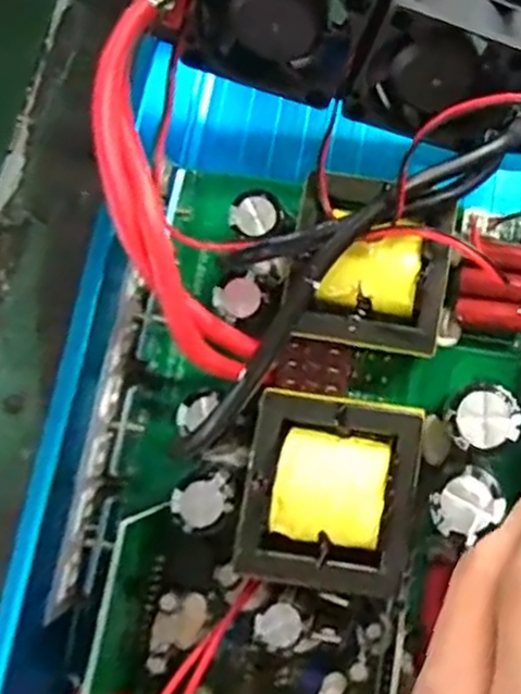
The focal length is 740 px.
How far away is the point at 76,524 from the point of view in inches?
8.79

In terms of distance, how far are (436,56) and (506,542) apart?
0.377 ft

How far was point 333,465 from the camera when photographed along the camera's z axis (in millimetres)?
199

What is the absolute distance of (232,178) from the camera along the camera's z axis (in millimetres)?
239

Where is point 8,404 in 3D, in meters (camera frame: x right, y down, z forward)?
(-0.077, 0.015, 0.268)

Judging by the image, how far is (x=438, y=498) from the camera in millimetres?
182

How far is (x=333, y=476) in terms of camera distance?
0.652ft

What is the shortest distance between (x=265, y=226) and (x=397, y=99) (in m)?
0.052

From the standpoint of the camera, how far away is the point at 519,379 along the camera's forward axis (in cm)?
21.5

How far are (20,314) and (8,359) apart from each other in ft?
0.048

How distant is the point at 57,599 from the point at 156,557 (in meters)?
0.026

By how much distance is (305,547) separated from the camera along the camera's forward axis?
0.664 feet

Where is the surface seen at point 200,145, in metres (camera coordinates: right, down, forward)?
(-0.018, -0.066, 0.240)

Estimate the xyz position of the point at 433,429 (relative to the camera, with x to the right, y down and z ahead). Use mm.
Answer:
(52, 23, 220)

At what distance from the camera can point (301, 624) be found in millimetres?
206

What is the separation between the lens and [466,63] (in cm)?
17.1

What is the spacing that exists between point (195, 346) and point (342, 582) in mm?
70

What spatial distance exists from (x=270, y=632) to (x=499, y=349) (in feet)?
0.321
